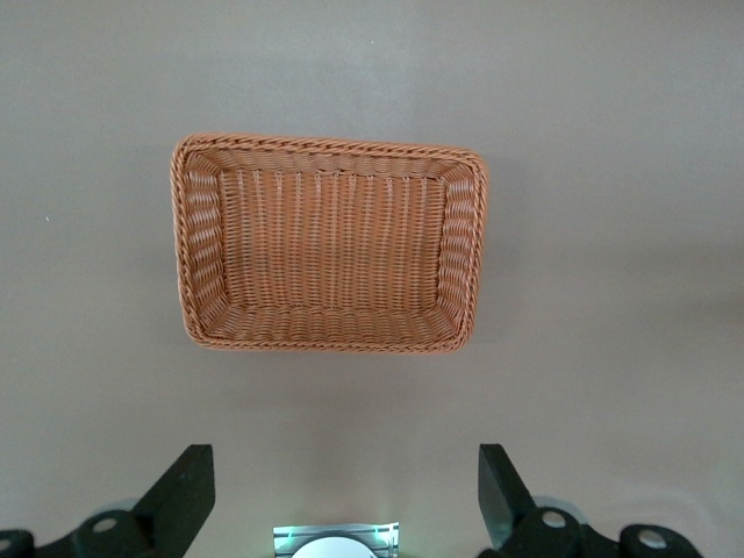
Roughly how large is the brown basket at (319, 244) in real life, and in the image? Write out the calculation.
Real span ≈ 34.3 cm
Edge pixels: (175, 239), (481, 251)
Span in pixels = √((481 − 175)² + (251 − 239)²) = 306 px
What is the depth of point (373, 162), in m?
0.508
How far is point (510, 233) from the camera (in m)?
0.583
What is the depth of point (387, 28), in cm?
50.7
